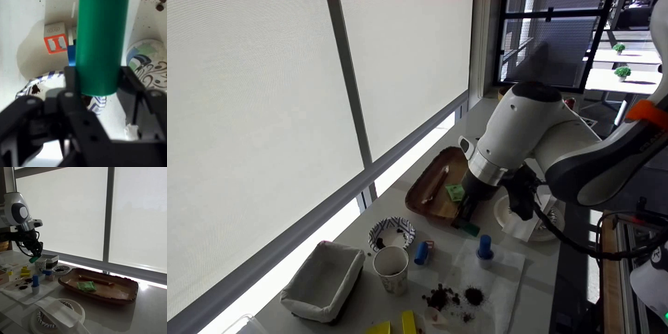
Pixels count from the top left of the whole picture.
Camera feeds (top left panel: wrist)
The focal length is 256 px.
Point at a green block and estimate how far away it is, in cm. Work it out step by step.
Pixel: (102, 33)
Edge pixels: (73, 40), (122, 46)
Size in the image = √((122 − 73)² + (46 − 40)²) = 49 px
True size ≈ 2.9 cm
Distance = focal length × true size / size in the image = 256 × 2.9 / 49 = 15.2 cm
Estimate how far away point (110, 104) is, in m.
0.477
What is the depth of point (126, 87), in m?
0.151
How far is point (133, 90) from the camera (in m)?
0.139
